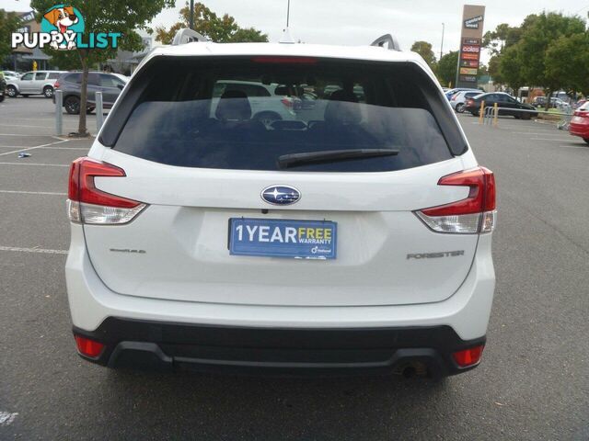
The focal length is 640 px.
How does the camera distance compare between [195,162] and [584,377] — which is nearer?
[195,162]

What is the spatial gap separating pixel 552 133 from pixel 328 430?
83.5ft

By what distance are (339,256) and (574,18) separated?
43488 millimetres

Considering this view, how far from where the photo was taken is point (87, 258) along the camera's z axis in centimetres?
268

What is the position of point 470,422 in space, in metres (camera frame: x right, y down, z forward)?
(0.86, 0.99, 3.12)

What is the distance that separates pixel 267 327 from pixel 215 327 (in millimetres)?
206

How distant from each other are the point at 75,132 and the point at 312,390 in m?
15.7

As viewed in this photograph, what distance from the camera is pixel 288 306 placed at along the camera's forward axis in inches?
102

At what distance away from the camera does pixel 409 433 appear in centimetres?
300

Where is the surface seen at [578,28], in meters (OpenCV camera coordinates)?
(17.02, -11.56, 38.28)

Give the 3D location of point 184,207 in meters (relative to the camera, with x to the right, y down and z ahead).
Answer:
(-0.44, -0.05, 2.54)

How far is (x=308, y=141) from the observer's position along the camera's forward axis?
2.62 metres

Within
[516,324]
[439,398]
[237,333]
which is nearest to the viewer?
[237,333]

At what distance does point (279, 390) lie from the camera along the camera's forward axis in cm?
338

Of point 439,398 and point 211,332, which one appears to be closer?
point 211,332

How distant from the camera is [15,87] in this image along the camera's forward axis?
4131cm

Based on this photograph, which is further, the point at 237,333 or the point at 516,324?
the point at 516,324

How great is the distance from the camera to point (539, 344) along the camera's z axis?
4.13 meters

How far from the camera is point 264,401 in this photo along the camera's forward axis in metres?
3.28

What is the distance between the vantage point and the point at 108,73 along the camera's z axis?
83.2ft

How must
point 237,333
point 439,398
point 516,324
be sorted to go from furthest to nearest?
point 516,324
point 439,398
point 237,333

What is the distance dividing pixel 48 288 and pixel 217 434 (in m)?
2.60

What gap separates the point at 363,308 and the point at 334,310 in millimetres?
122
